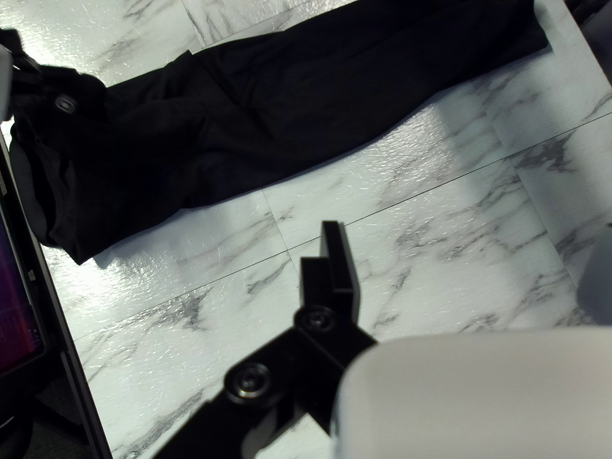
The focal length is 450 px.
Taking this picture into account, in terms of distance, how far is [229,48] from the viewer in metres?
0.603

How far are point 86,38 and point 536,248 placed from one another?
2.197ft

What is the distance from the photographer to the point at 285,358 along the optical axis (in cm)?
10.1

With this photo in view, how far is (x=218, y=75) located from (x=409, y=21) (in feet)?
0.856

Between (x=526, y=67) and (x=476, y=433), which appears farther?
(x=526, y=67)

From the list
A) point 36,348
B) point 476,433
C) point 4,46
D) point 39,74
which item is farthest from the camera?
point 36,348

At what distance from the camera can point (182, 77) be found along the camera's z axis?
590 millimetres

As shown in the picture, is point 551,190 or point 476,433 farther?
point 551,190

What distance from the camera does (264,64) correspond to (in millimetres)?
599

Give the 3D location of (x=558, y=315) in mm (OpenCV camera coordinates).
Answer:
(306, 105, 563)

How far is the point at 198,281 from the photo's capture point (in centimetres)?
57.6

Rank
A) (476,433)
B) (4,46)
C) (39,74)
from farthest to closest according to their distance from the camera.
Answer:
(39,74)
(4,46)
(476,433)

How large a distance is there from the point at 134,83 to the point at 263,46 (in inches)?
7.19

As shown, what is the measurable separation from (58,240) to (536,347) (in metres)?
0.590

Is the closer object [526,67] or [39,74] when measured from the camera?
[39,74]

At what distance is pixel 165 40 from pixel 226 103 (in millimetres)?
148

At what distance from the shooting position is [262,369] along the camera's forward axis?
9.7 cm

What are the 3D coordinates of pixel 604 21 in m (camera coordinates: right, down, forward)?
(0.375, -0.262, 0.589)

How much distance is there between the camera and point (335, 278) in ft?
0.381

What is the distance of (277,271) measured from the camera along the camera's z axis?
0.577 m

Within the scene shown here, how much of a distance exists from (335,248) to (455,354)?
0.055m

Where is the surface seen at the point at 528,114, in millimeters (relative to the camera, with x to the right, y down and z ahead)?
(285, -147, 594)

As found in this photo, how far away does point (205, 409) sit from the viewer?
3.62 inches
